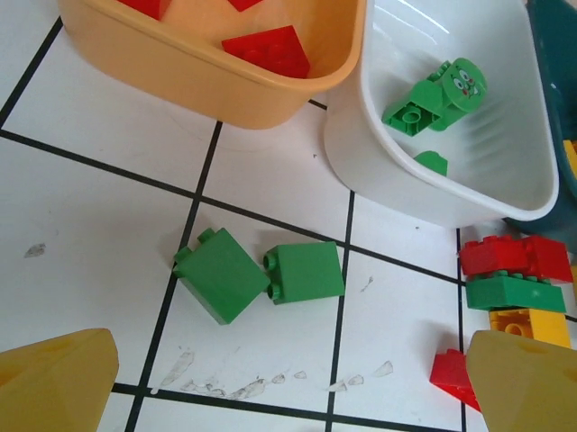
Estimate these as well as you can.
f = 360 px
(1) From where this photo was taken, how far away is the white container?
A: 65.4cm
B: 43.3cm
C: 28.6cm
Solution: C: 28.6cm
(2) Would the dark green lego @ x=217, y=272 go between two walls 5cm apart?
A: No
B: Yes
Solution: B: Yes
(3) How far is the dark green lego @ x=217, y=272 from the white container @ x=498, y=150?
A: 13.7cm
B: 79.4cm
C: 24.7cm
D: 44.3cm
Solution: C: 24.7cm
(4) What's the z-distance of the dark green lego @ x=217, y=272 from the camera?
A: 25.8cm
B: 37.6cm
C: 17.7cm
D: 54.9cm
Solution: C: 17.7cm
